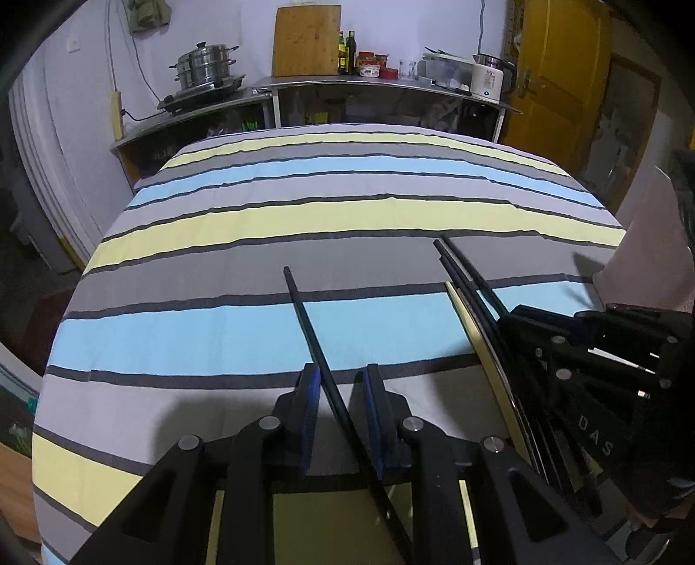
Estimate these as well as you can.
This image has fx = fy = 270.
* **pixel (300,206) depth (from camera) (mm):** 211
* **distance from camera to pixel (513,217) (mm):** 216
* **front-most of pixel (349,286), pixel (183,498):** pixel (183,498)
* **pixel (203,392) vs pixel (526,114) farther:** pixel (526,114)
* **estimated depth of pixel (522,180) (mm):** 285
